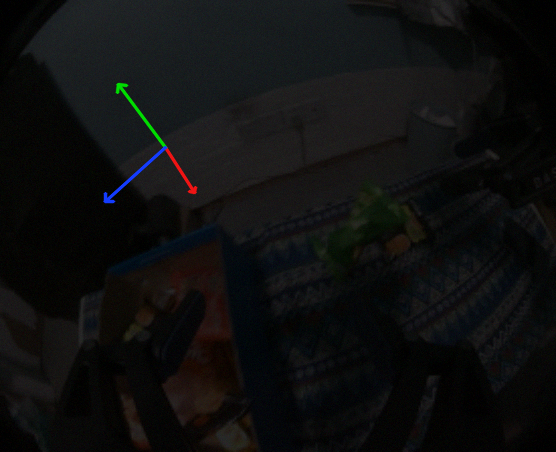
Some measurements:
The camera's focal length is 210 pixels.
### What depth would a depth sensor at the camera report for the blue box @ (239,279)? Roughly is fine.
about 9 inches

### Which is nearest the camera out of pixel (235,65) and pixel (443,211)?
pixel (443,211)

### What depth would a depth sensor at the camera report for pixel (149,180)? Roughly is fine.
about 30 inches

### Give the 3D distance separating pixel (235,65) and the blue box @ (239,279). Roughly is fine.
about 26 inches

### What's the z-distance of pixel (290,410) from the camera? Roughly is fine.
about 8 inches

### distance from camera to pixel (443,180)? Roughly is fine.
about 5 inches

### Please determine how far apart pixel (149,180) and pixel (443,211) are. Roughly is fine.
about 38 inches

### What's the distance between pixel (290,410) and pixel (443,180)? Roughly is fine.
about 11 inches

